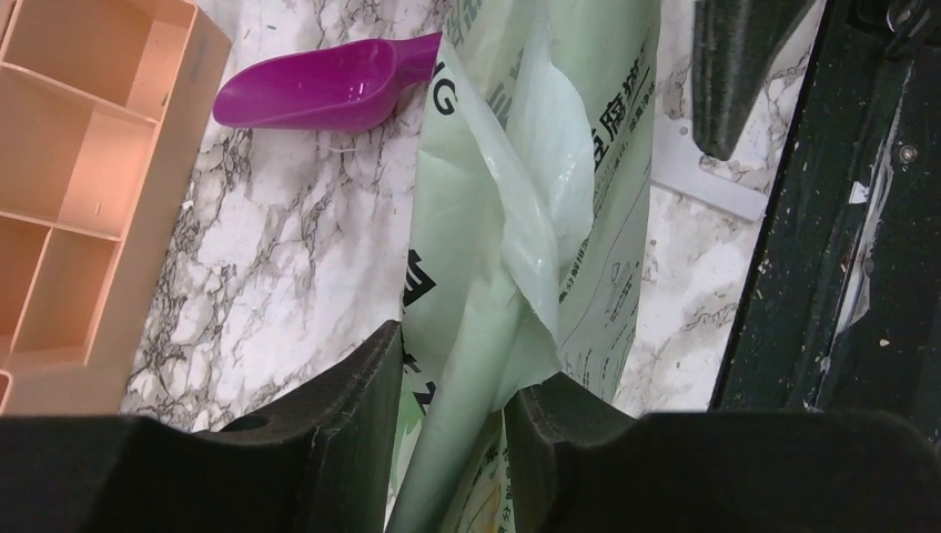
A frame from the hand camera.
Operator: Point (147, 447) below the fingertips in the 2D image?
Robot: yes
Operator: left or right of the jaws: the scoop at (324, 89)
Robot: left
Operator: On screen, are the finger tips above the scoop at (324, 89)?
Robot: no
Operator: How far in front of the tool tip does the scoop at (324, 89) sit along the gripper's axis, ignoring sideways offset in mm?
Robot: 226
